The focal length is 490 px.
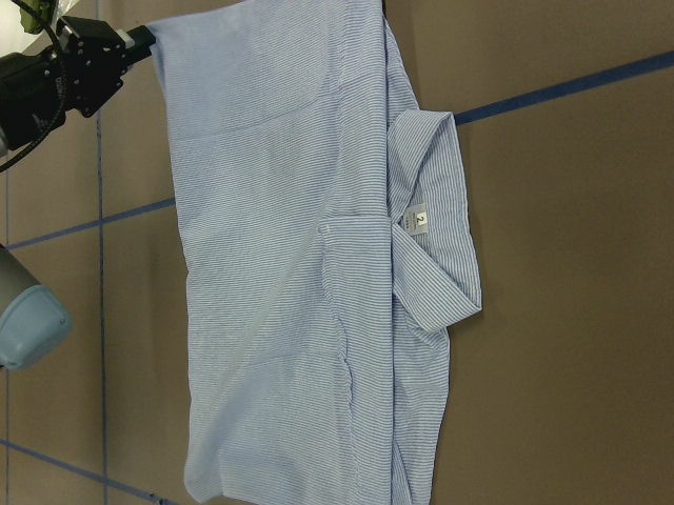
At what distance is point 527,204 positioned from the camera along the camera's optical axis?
0.366 m

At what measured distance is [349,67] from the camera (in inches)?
17.99

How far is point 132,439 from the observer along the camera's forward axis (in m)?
0.689

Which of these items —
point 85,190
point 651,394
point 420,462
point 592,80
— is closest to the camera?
point 651,394

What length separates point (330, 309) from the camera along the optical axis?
1.534ft

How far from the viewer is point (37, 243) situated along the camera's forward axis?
3.022ft

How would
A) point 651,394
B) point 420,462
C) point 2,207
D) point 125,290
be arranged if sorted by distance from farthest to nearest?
point 2,207, point 125,290, point 420,462, point 651,394

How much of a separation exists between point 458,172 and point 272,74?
0.842 ft

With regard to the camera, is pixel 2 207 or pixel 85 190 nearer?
pixel 85 190

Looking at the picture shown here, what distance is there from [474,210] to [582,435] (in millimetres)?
180

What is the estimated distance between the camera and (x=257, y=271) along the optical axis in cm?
53.7

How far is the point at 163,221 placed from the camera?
664 millimetres

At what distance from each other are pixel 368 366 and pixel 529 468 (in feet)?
0.491

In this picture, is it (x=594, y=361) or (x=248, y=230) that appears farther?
(x=248, y=230)

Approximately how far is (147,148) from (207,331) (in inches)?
11.49

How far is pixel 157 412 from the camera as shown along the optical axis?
65.4 cm

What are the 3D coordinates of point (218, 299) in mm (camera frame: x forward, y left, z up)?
(572, 141, -57)

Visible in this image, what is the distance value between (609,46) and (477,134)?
105 millimetres

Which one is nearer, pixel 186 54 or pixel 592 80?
pixel 592 80

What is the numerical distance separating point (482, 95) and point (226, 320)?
362mm

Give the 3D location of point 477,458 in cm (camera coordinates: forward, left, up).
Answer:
(38.1, -10.9, -16.3)

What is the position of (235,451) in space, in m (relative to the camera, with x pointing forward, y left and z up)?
(0.540, 0.114, -0.223)

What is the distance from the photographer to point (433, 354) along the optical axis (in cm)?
40.0
